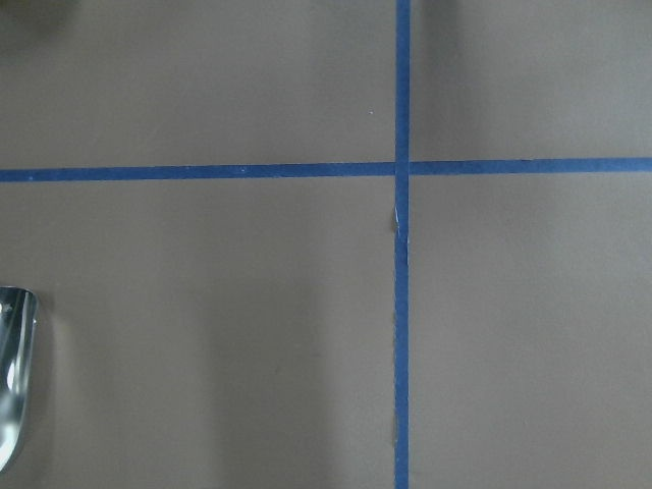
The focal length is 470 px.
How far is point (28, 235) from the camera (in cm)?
36.8
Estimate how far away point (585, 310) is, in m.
0.336
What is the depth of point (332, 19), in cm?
34.7
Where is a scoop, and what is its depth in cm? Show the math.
Pixel: (11, 376)
Endpoints: (18, 287), (18, 448)
Size in pixels = 448 - 287 = 161 px
Physical size ~ 12.3 cm
Distance = focal length * physical size / size in pixels = 470 * 12.3 / 161 = 35.9 cm
